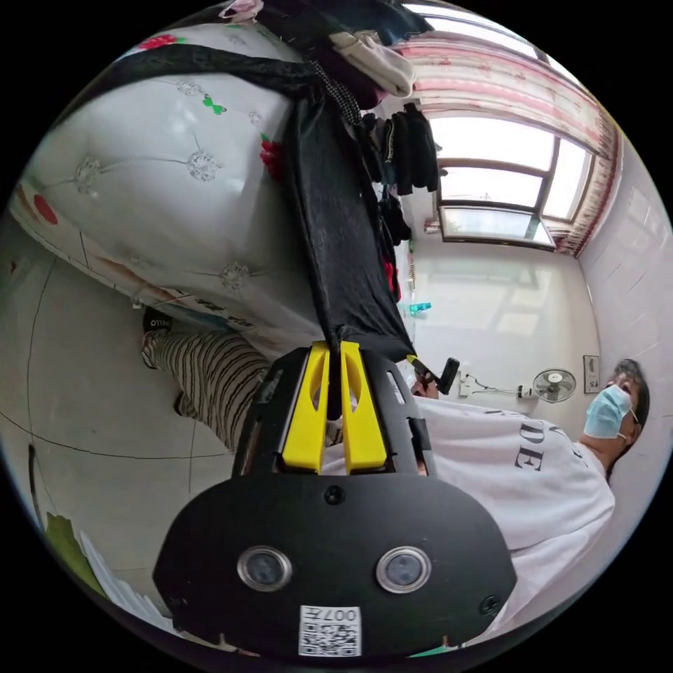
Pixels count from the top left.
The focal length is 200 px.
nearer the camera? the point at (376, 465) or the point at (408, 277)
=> The point at (376, 465)
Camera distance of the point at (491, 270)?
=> 168 centimeters
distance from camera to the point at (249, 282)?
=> 20 centimeters
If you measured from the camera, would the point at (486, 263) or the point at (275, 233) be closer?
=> The point at (275, 233)
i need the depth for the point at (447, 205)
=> 172 centimeters
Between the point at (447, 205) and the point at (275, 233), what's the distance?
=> 245 centimeters
